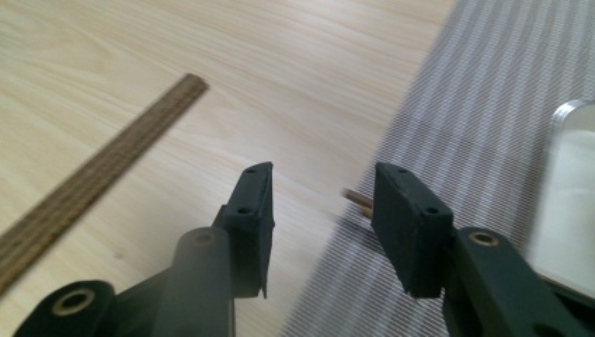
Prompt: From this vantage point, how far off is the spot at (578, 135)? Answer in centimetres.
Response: about 17.5 centimetres

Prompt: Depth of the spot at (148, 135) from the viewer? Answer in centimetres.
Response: about 19.0 centimetres

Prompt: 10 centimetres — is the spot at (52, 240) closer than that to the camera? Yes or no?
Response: no

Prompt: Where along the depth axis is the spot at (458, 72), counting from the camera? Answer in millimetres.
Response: about 208 millimetres

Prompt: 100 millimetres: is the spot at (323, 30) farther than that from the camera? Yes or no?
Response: yes

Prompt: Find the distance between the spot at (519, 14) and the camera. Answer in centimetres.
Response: about 23.4 centimetres

